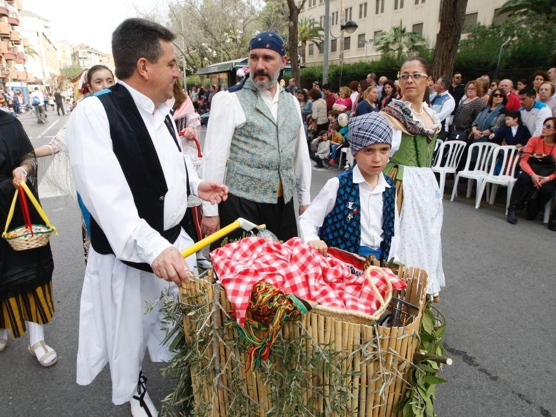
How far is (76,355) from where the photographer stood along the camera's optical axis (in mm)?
3000

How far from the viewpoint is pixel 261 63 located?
2750 millimetres

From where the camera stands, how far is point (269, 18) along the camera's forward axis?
38153 mm

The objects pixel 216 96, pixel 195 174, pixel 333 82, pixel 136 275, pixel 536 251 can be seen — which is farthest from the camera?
pixel 333 82

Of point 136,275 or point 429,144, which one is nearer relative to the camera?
point 136,275

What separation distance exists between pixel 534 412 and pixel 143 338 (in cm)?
245

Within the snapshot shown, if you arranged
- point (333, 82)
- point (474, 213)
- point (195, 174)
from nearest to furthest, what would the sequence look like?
point (195, 174), point (474, 213), point (333, 82)

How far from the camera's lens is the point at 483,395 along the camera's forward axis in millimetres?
2611

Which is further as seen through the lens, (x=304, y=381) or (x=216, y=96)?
(x=216, y=96)

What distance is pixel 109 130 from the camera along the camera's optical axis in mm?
1732

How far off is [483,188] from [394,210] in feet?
16.6

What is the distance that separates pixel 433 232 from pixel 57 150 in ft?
10.8

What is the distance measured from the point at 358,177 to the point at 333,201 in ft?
0.76

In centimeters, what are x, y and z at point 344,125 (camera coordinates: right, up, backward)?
(180, 223, -1056)

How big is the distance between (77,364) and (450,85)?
10.4m

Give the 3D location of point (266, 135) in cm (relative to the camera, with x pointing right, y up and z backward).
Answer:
(-8, 52, -280)

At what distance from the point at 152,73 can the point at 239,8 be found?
37.8m

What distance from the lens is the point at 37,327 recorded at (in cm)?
293

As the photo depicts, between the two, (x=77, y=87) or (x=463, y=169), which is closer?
(x=77, y=87)

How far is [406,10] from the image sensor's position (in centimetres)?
3689

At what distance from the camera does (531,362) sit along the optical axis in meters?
2.95

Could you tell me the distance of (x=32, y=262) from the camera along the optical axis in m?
2.81

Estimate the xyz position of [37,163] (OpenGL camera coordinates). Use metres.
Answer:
(-1.93, 0.36, -3.13)
